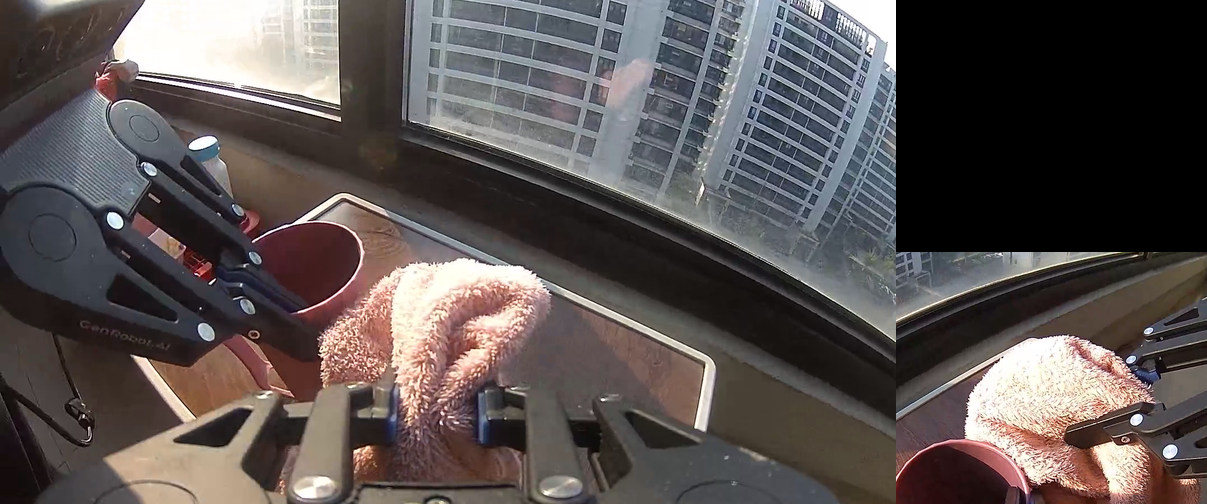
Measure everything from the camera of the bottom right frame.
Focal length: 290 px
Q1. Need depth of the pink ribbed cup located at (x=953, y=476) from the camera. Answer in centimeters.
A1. Maybe 16.7 centimeters.

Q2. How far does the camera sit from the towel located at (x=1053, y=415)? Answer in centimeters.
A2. Its depth is about 17.1 centimeters.

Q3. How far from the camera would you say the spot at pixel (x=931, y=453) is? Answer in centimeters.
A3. I'd estimate 15.3 centimeters.

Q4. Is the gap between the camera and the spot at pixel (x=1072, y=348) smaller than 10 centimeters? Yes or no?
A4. no

